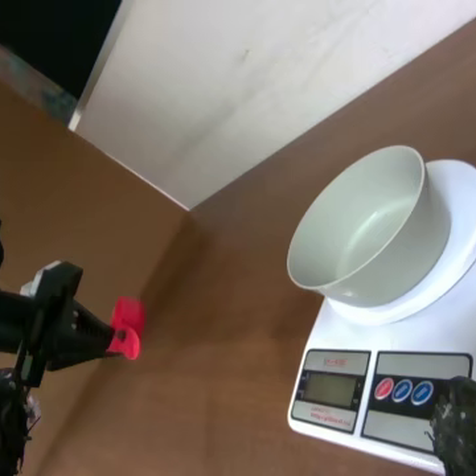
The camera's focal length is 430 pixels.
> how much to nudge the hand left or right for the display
Right by 6.4 centimetres.
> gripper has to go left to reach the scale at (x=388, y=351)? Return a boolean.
False
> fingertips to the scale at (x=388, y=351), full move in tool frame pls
Right by 9.7 centimetres, down by 11.4 centimetres and forward by 15.5 centimetres.
